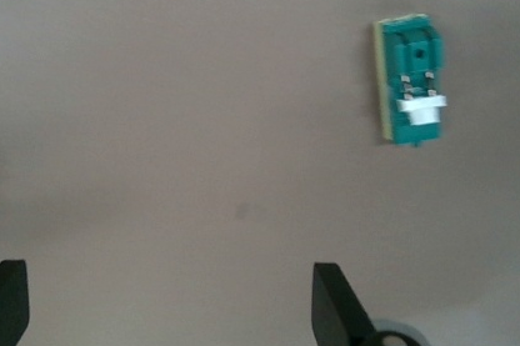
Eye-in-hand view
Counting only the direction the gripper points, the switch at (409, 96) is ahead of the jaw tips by 0.285m.
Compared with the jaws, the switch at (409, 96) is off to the right.
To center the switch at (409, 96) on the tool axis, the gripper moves 0.202m to the right and 0.046m up.
